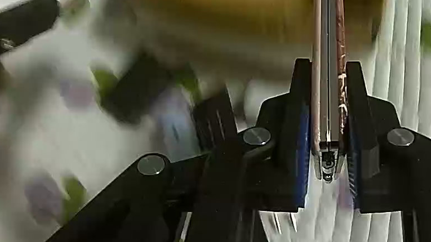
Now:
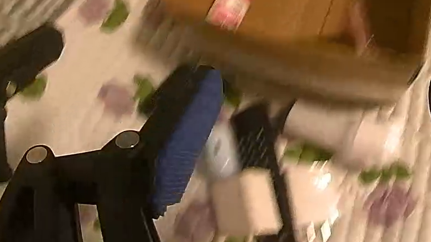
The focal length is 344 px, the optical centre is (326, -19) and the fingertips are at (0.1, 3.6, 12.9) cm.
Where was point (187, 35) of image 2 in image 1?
[145, 18]
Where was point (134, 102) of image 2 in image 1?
[97, 95]
